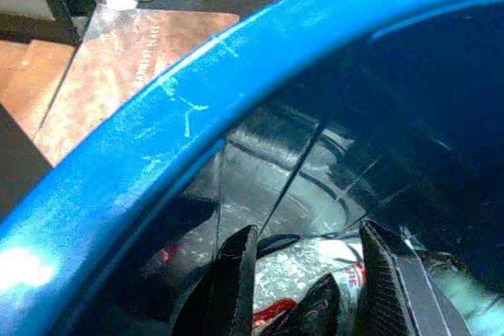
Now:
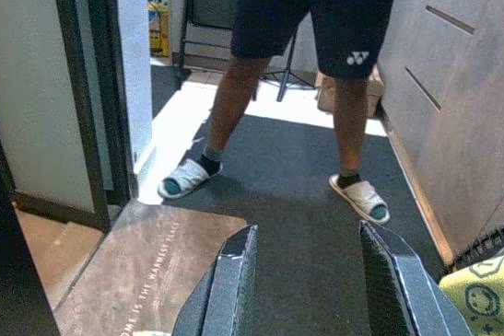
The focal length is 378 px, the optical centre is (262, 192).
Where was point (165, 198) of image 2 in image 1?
[139, 0]
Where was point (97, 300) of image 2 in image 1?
[81, 114]
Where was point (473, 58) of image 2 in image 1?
out of view
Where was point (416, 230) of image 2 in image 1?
hidden
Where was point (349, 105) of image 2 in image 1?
out of view
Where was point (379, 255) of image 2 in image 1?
on the gripper
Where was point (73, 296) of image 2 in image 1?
[54, 113]
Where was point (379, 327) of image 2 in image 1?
on the gripper
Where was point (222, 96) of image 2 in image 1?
out of view
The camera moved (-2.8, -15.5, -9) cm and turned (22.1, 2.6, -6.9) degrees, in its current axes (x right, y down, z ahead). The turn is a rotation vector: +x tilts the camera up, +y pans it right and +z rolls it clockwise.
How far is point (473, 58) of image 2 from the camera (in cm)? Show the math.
In image 1: out of view, so can't triangulate
Depth by eye ≈ 114.1 cm
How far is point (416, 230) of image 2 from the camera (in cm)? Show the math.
In image 1: hidden, so can't triangulate
Depth by eye ≈ 123.3 cm
